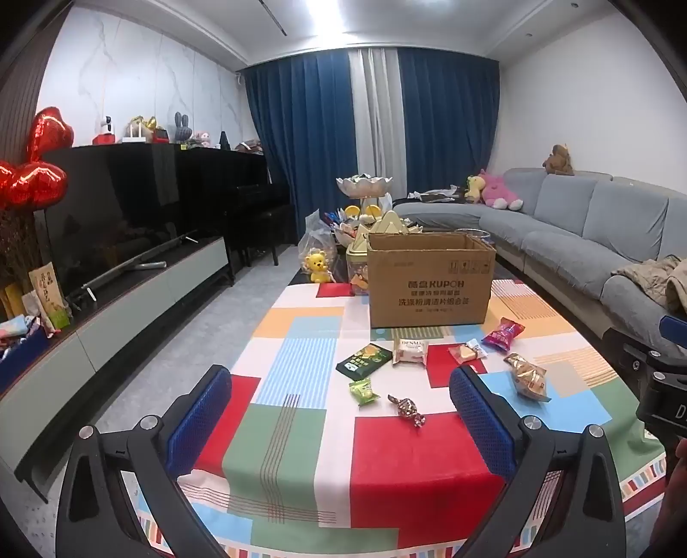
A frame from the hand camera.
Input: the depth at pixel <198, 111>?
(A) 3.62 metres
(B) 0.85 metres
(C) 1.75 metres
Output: C
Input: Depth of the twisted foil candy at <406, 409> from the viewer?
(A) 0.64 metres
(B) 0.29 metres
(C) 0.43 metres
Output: B
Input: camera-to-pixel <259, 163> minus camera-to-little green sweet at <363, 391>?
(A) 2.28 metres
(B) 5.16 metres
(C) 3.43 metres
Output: A
